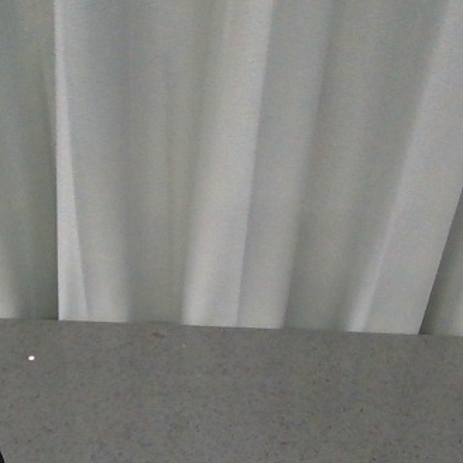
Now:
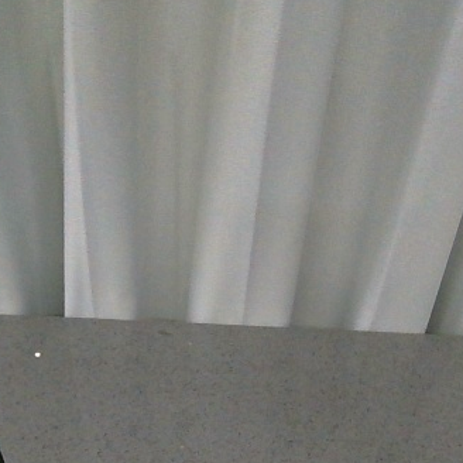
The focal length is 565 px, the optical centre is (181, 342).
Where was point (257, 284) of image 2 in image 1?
[251, 286]
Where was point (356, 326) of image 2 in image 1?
[349, 327]
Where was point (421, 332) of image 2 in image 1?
[414, 333]
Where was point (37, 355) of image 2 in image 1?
[31, 358]
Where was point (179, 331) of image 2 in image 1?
[173, 333]
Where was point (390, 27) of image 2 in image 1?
[380, 29]
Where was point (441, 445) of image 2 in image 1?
[434, 445]
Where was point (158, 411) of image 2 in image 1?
[152, 413]
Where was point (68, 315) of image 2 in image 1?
[62, 318]
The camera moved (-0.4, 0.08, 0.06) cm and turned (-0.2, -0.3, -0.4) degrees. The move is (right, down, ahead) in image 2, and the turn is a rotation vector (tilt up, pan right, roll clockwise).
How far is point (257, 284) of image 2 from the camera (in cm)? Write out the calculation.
In image 1: (251, 286)
Lens distortion: small
With the camera's turn undone = (251, 286) rotated by (0.2, 0.3, 0.4) degrees = (254, 284)
Parallax in x = 254 - 257 = -3 px, too small to triangulate
Depth: about 65.3 cm
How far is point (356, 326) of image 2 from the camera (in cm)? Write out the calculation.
In image 1: (349, 327)
Lens distortion: small
With the camera's turn undone = (349, 327) rotated by (0.2, 0.3, 0.4) degrees = (352, 326)
Parallax in x = 352 - 356 = -4 px, too small to triangulate
Depth: about 69.2 cm
